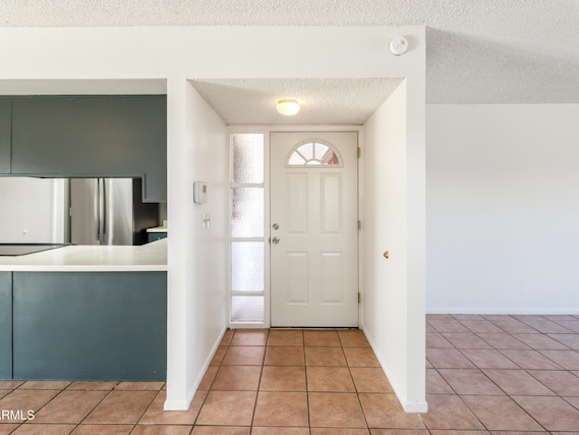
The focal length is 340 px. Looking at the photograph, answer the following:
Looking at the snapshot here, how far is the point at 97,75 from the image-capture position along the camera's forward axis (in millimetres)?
2073

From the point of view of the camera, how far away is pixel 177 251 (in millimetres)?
2098

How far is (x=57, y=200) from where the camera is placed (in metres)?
3.26

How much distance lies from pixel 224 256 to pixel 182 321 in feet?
4.12

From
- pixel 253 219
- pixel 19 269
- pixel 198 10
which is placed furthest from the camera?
pixel 253 219

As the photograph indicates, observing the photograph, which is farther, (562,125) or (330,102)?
(562,125)

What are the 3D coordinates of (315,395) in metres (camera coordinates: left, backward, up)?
(-0.17, -2.22, -1.16)

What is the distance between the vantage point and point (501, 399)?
2.17 metres

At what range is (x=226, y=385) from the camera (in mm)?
2354

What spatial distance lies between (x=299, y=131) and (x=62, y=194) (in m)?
2.37

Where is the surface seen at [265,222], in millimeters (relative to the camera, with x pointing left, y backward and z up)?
(249, -3457, -51)

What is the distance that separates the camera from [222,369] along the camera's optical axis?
2.59m

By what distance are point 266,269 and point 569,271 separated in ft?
10.9

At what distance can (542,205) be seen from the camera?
12.2ft

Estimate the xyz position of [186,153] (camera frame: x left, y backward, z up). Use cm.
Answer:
(64, -209, 40)

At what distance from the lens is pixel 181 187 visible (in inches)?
82.0

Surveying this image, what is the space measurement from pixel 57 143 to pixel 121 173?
0.50 meters

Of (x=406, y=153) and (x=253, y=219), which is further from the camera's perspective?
(x=253, y=219)

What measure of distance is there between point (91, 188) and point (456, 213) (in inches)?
150

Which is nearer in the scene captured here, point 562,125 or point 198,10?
point 198,10

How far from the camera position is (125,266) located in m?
2.28

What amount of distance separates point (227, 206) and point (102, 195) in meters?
1.23

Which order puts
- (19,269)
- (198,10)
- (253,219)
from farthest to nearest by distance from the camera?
(253,219)
(19,269)
(198,10)
